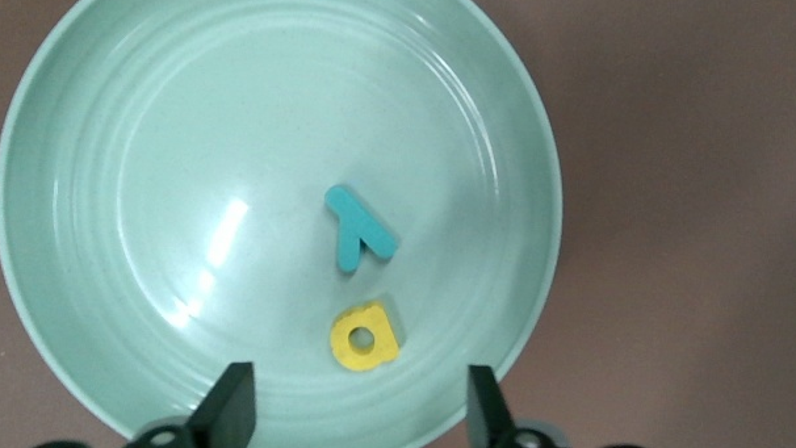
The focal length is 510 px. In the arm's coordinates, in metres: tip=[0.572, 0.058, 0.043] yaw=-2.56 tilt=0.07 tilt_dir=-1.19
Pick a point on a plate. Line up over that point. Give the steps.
Plate: pixel (105, 149)
Going straight down, the gripper lands at: (367, 349)
Gap right in the picture ≈ -0.096 m
Gap up in the picture ≈ 0.080 m
Picture right, in the arm's axes = (cos(yaw), sin(yaw)) = (cos(-2.56), sin(-2.56)) = (-0.836, -0.549)
Picture up, in the arm's axes = (-sin(yaw), cos(yaw)) = (0.549, -0.836)
Move = gap right × picture right + gap up × picture up = -0.096 × (-0.836, -0.549) + 0.080 × (0.549, -0.836) = (0.124, -0.014) m
Goal = tip + move = (0.572, 0.058) + (0.124, -0.014) = (0.696, 0.044) m
Distance to move = √(0.124² + (-0.014)²) = 0.125 m
Lined up to begin with (within 0.02 m)? 0.125 ≥ 0.02, so no
